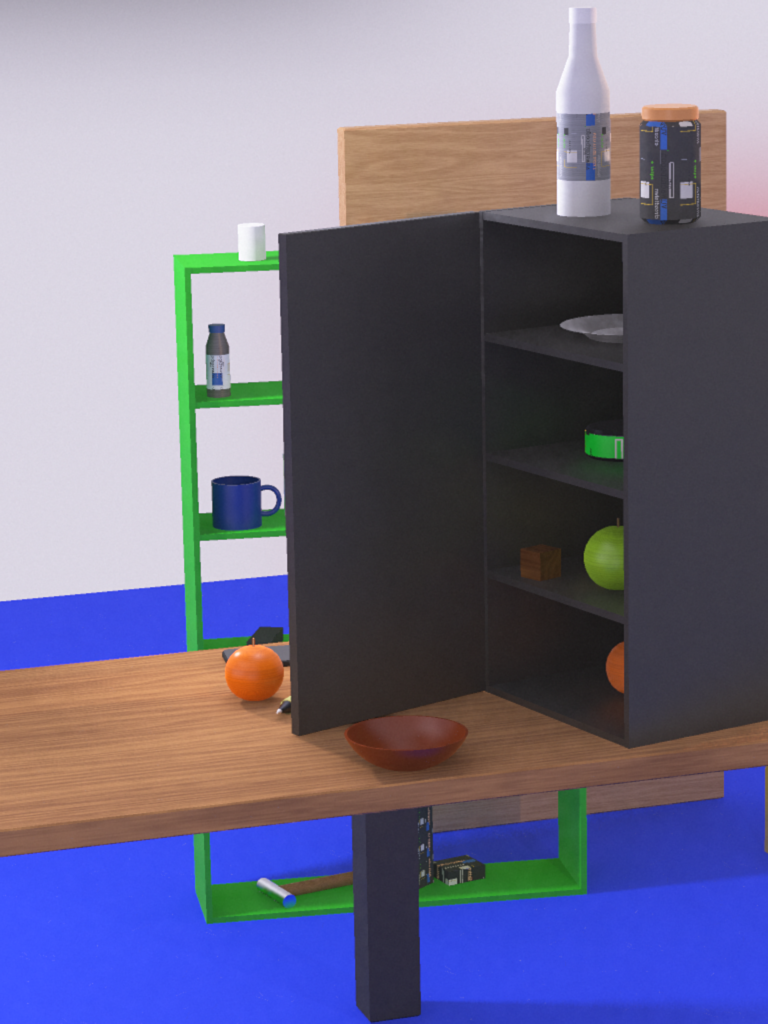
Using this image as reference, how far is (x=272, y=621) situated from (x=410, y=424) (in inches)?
169.72

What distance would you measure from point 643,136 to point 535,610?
24.18 inches

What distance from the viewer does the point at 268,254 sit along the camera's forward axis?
544.1 centimetres

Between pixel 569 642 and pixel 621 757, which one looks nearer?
pixel 621 757

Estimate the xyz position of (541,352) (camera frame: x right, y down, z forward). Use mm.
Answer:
(177, -179, 3399)

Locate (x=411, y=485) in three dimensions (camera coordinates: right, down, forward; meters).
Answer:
(0.032, -0.030, 3.465)

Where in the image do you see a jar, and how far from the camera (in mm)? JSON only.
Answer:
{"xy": [670, 164], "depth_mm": 3291}

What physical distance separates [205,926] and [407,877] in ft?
2.115

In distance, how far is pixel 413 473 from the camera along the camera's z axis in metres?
3.465

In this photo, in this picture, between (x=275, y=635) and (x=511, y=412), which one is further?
(x=275, y=635)

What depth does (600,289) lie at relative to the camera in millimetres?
3571

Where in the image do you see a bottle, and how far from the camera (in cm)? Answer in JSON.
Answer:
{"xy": [583, 124], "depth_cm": 337.8}

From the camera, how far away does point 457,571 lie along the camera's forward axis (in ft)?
11.583

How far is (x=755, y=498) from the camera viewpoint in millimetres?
3384

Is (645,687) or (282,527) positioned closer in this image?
(645,687)

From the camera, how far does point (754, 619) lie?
3413mm

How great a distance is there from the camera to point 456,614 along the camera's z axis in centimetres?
354.0

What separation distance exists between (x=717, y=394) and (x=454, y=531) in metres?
0.374

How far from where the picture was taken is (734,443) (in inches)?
132.07
